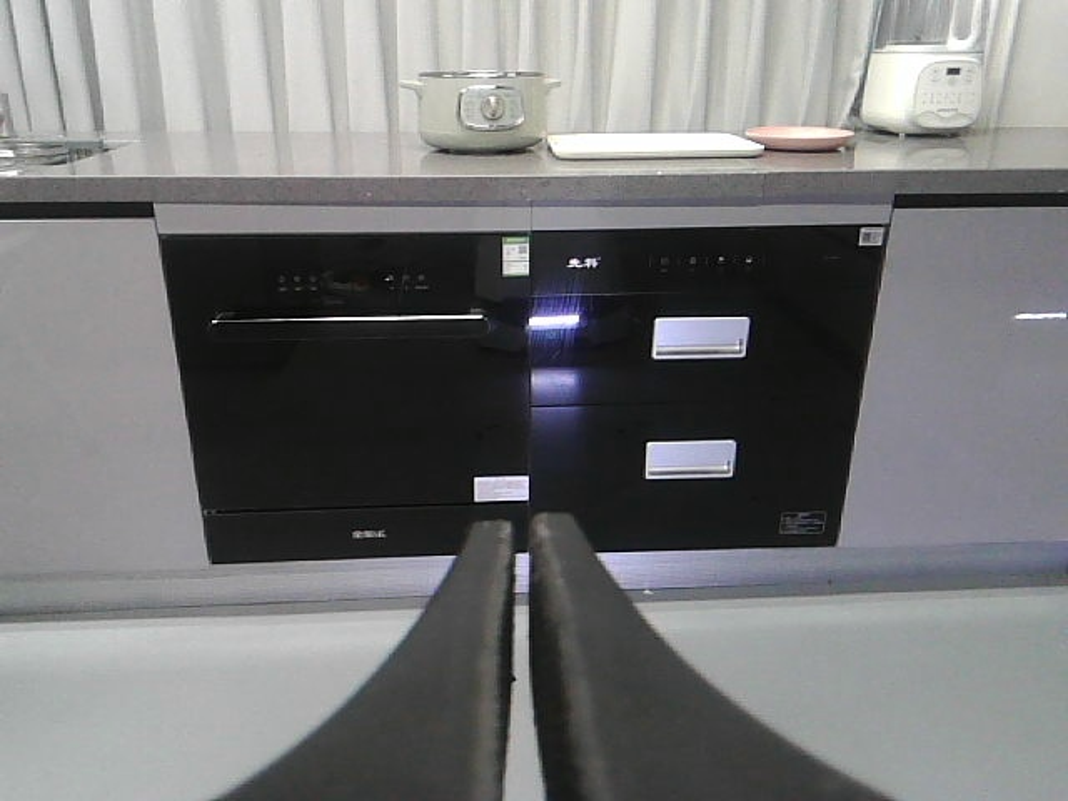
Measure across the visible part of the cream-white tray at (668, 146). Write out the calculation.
Physical size ≈ 38.1 cm
Edge pixels: (548, 146), (761, 146)
Size in the image = 761 - 548 = 213 px
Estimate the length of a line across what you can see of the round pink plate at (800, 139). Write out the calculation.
Physical size ≈ 18.3 cm
Edge pixels: (746, 136), (849, 142)
Size in the image = √((849 - 746)² + (142 - 136)²) = 103 px
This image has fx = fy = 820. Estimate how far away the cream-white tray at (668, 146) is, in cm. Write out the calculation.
Depth = focal length · physical size / size in the image = 820 · 38.1 / 213 = 146.7 cm
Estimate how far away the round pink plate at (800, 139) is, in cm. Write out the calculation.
Depth = focal length · physical size / size in the image = 820 · 18.3 / 103 = 145.7 cm
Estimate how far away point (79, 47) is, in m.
1.793
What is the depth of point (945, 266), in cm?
138.5
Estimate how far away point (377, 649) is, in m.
1.479
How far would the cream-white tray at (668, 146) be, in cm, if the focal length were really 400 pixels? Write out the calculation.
Depth = focal length · physical size / size in the image = 400 · 38.1 / 213 = 71.5 cm
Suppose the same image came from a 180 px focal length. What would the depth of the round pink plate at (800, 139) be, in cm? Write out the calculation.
Depth = focal length · physical size / size in the image = 180 · 18.3 / 103 = 32.0 cm
